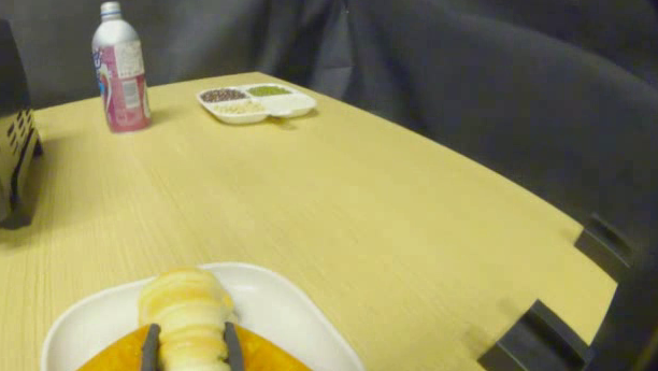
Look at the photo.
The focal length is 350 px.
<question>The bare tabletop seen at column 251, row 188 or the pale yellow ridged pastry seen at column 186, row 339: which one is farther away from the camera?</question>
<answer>Of the two, the bare tabletop seen at column 251, row 188 and the pale yellow ridged pastry seen at column 186, row 339, the farther is the bare tabletop.</answer>
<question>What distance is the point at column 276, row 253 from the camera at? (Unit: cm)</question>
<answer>Seen from the camera, the point at column 276, row 253 lies at a depth of 23.0 centimetres.</answer>
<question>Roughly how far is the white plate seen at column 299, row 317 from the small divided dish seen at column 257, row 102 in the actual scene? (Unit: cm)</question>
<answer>Taking depth into account, the white plate seen at column 299, row 317 and the small divided dish seen at column 257, row 102 are 38.5 centimetres apart.</answer>
